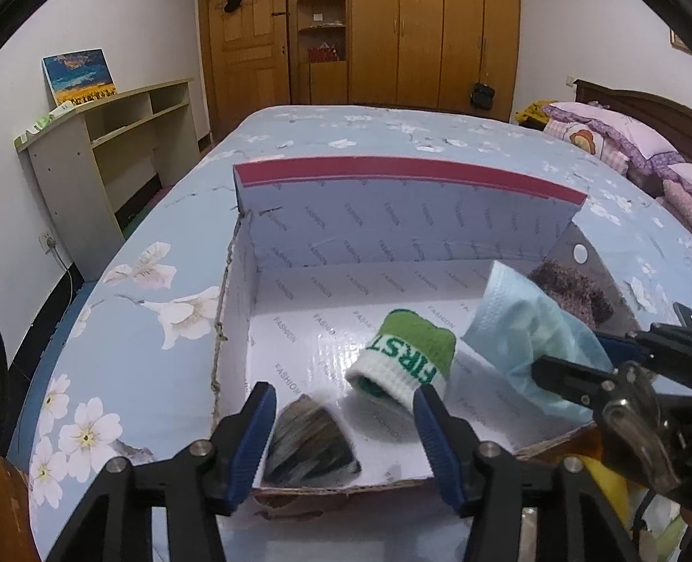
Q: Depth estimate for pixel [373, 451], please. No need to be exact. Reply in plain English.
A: It's 0.14 m away.
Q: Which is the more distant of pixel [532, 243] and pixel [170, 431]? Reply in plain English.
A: Pixel [532, 243] is farther.
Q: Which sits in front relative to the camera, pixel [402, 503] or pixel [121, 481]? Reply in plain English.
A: Pixel [121, 481] is nearer.
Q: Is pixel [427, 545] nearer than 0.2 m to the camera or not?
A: yes
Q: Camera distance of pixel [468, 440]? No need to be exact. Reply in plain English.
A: 0.08 m.
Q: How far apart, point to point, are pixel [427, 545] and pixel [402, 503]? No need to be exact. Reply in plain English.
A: Around 0.03 m.
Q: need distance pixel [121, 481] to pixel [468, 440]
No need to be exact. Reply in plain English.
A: I get 0.10 m.
